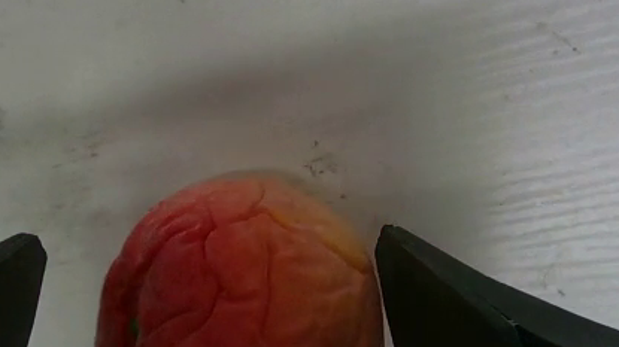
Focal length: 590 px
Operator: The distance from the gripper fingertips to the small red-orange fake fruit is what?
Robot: 3.5 centimeters.
